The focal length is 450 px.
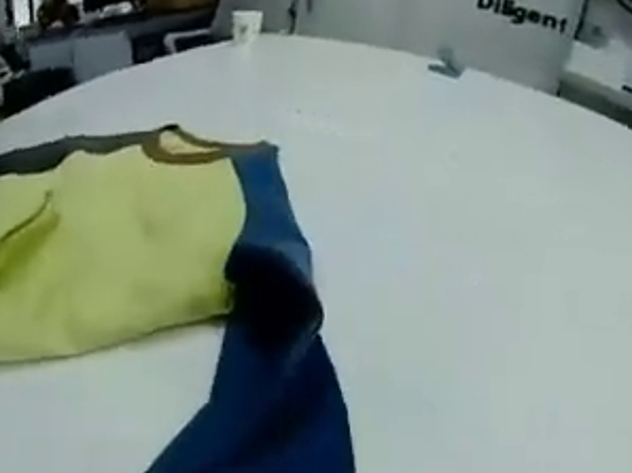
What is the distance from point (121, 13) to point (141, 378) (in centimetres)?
250.1

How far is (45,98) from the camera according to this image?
225.6cm

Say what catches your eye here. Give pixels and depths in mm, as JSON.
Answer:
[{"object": "blue sleeve", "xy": [261, 442], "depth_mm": 168}]

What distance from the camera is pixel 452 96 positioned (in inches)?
26.37

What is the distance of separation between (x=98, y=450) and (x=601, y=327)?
29.3cm

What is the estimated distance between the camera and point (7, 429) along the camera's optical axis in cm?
17.0

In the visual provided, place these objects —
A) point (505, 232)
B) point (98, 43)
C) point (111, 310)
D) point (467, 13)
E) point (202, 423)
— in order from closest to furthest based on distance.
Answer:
point (202, 423) < point (111, 310) < point (505, 232) < point (98, 43) < point (467, 13)

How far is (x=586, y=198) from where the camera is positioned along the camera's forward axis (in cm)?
40.7

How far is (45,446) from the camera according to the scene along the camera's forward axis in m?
0.165

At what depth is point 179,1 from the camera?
6.882 ft

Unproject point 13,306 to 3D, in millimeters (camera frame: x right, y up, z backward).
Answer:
(-198, -29, -242)

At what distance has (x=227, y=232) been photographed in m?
0.294

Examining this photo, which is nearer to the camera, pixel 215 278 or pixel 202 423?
pixel 202 423

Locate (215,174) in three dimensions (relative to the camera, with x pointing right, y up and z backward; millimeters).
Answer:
(-84, 54, -369)

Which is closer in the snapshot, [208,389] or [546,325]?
[208,389]

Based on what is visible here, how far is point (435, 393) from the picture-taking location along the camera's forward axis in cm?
19.6

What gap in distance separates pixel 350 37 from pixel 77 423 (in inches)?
103.79

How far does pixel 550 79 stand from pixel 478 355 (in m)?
2.540
